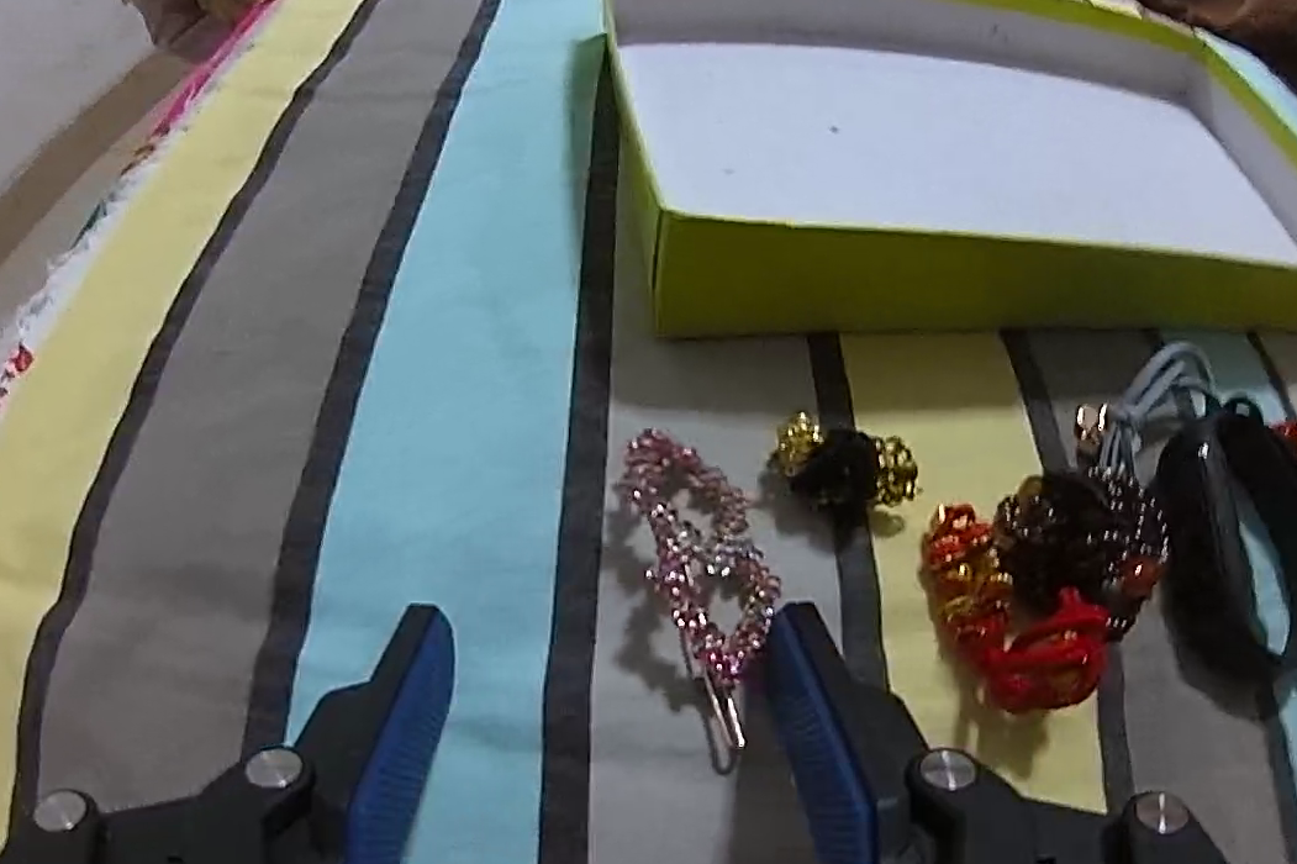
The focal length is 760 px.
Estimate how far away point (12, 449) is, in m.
0.139
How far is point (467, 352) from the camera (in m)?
0.159
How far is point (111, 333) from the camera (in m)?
0.159
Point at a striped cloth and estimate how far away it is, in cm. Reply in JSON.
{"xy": [353, 365], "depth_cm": 15.6}
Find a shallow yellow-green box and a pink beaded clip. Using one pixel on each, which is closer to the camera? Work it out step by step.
Shallow yellow-green box: pixel (853, 143), depth ≈ 20.5 cm
Pink beaded clip: pixel (695, 560), depth ≈ 13.3 cm
Comparison: 13.3 < 20.5
Closer: pink beaded clip
